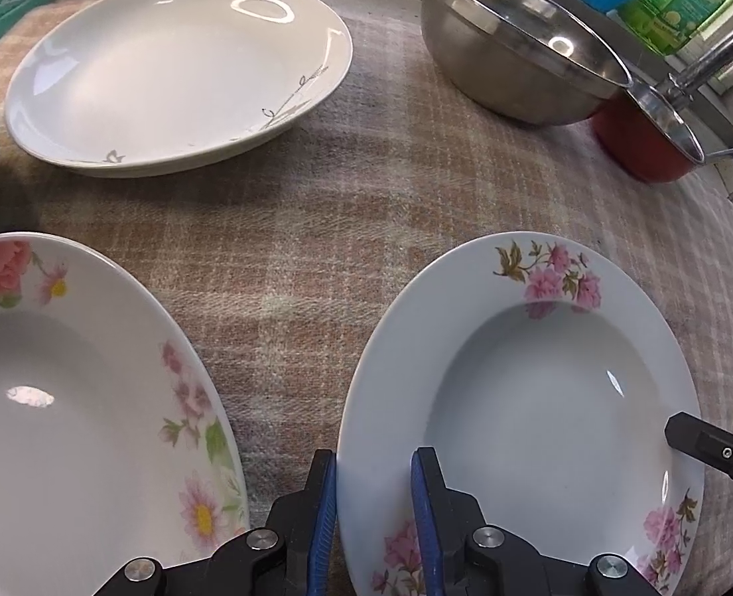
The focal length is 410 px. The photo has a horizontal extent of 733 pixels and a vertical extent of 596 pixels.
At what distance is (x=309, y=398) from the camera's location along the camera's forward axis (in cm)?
14.4

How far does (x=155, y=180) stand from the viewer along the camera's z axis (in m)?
0.156

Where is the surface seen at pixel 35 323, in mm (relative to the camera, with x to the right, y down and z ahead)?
(-114, 4, 106)

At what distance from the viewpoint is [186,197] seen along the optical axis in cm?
15.8

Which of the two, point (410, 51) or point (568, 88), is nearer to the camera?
point (568, 88)

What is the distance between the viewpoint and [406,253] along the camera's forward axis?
0.178 meters

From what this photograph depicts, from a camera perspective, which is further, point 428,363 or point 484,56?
point 484,56

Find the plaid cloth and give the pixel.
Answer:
(284, 259)

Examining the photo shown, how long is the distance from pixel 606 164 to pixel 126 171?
0.310 meters

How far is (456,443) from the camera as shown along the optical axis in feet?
0.456

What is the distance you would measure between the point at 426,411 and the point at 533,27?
285 mm

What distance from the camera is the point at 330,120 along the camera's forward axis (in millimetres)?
195

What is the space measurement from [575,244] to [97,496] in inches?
8.80

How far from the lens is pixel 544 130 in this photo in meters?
0.250

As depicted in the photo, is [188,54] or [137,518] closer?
[137,518]

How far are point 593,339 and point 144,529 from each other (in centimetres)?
20.1

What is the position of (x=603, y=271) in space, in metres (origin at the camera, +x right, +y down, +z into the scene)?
(0.115, -0.016, 0.175)

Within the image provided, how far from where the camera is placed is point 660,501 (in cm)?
14.8
